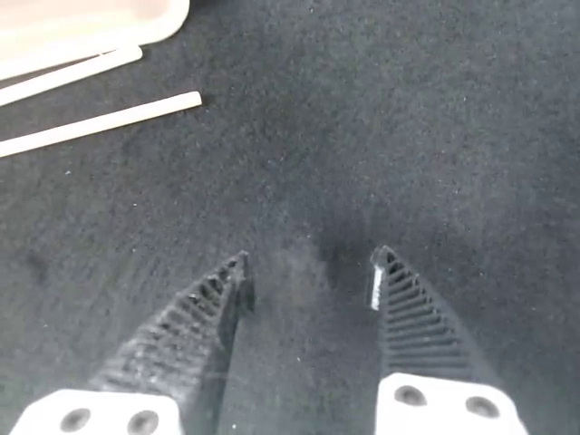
Q1. How far is the spot at (x=316, y=305) from where the picture was taken? Tell me briefly.
A1. Approximately 16.4 centimeters.

Q2. Depth estimate for the spot at (x=362, y=309), please. Tell me briefly.
A2. Approximately 16.3 centimeters.

Q3. Tell me if the spot at (x=132, y=157) is beyond 40 centimeters from the camera. Yes or no?
A3. No

Q4. Find the depth of the spot at (x=514, y=237). Tell me briefly.
A4. Around 16.2 centimeters.

Q5. the depth at the spot at (x=352, y=323)? Tell me briefly.
A5. 16.2 centimeters or so.

